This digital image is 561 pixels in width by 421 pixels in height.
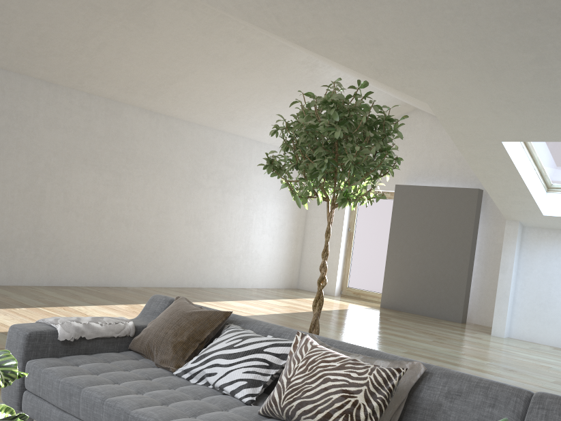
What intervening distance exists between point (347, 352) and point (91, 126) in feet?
24.1

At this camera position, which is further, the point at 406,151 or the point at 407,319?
the point at 406,151

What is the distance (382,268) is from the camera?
11.5 metres

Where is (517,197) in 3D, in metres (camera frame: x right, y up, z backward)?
(3.18, 0.18, -7.94)

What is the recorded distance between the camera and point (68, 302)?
7.35 m

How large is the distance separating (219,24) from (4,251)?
4052 millimetres

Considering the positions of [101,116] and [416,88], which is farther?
[101,116]

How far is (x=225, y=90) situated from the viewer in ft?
30.9

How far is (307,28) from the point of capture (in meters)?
6.40

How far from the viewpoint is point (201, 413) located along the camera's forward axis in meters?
2.38

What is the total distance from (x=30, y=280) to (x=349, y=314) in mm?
4581

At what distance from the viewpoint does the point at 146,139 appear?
9683mm

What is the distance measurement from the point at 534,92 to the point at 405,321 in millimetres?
4417

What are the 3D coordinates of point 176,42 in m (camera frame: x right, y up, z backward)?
(-1.32, 2.14, -8.04)

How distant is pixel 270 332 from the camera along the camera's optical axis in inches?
117

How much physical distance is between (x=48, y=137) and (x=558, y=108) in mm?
6456

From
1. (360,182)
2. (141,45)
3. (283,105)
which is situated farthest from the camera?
(283,105)

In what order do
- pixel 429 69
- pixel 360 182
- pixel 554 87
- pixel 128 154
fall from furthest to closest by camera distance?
pixel 128 154 → pixel 429 69 → pixel 554 87 → pixel 360 182

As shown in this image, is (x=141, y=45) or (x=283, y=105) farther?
(x=283, y=105)

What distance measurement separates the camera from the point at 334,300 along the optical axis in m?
11.0

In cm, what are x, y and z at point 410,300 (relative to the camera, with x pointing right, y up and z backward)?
(227, -157, -1041)

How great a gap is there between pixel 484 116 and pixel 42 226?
19.6 ft

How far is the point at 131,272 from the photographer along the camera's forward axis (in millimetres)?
9614
